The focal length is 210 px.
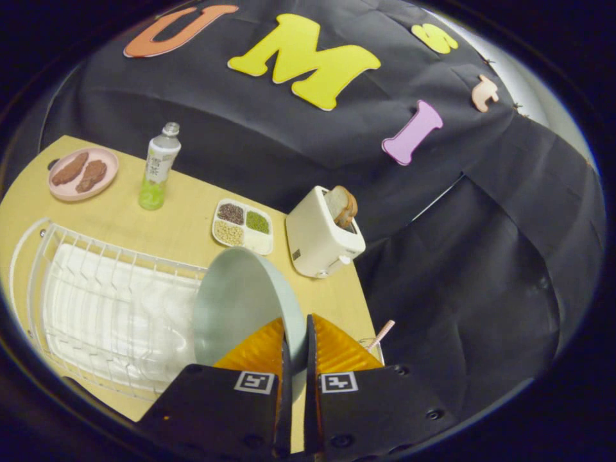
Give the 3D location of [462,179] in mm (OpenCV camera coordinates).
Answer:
(759, -295, 765)

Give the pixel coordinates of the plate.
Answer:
(239, 308)

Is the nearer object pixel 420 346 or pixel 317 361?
pixel 317 361

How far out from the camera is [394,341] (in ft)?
2.41

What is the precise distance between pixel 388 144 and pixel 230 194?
0.58 metres

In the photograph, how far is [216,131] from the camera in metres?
0.49

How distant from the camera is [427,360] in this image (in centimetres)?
55.7

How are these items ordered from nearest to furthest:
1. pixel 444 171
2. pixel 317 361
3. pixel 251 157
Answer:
1. pixel 317 361
2. pixel 251 157
3. pixel 444 171

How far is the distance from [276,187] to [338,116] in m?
0.34

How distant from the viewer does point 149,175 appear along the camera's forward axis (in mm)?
302

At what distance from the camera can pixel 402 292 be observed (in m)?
0.83

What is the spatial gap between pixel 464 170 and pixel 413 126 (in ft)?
1.42

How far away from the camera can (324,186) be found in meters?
0.72

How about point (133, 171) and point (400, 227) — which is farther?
point (400, 227)

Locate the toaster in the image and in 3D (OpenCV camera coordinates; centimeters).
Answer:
[318,244], at (2.5, 3.6, 49.0)

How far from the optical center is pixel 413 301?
769 millimetres

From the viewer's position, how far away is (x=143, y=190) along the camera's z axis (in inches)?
12.96

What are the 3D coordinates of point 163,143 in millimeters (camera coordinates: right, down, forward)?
(-252, -180, 263)

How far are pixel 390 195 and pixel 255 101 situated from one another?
651 millimetres
